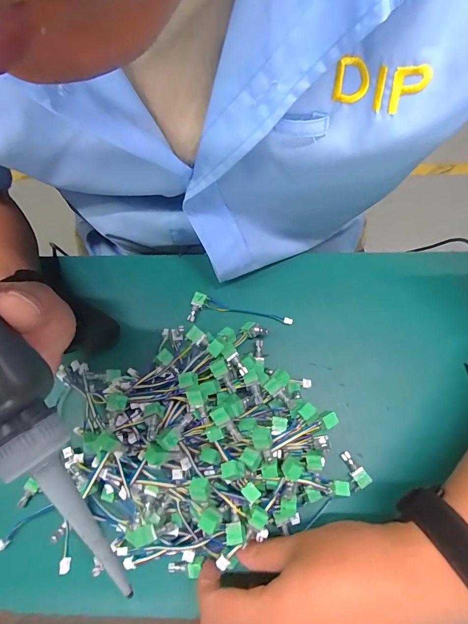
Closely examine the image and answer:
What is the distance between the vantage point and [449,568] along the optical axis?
0.196 meters

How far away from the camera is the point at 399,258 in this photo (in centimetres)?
37.0

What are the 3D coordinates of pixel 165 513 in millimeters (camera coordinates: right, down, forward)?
(-50, 148, 273)

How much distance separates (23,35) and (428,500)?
0.899 ft

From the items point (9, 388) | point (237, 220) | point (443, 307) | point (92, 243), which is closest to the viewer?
point (9, 388)

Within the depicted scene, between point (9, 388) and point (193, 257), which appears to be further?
point (193, 257)

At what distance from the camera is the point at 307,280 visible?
0.376 m

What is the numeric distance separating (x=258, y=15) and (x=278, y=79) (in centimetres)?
2.8

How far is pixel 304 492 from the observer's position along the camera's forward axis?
0.953 ft

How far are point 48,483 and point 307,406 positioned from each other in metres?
0.180

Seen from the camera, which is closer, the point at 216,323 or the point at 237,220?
the point at 237,220

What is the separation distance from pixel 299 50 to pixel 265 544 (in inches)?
12.14

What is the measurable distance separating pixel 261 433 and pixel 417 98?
21.8cm

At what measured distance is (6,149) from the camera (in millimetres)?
255

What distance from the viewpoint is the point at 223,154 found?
230 millimetres

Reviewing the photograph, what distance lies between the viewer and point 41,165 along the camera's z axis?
0.273 meters

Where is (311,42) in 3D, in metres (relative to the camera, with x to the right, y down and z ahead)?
(0.036, -0.125, 0.172)

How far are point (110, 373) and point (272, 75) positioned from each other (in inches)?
9.99

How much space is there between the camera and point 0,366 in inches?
5.90

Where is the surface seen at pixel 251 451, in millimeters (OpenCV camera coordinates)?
(13, 99, 265)

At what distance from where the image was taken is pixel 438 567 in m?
0.197

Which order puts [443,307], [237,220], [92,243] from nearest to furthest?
1. [237,220]
2. [443,307]
3. [92,243]

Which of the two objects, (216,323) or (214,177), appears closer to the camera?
(214,177)
